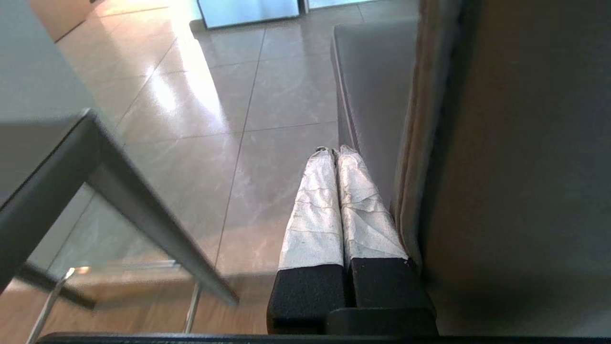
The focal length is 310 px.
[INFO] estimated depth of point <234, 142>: 4.0 ft
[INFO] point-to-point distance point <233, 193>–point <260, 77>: 2.5 ft
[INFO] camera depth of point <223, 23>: 6.7 ft
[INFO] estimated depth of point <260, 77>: 5.1 ft
